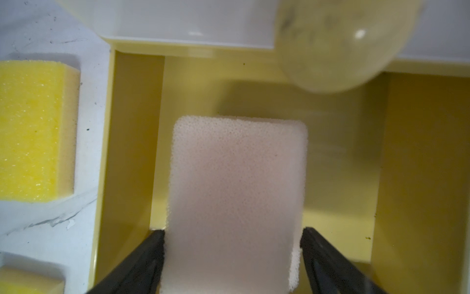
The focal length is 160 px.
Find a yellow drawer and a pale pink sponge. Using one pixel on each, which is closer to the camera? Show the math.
Yellow drawer: pixel (389, 162), depth ≈ 12.7 cm
Pale pink sponge: pixel (239, 159), depth ≈ 8.8 cm
Compare the depths: 8.8 < 12.7
Closer: pale pink sponge
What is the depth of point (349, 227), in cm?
13.7
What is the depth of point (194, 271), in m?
0.086
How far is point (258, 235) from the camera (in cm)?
8.6
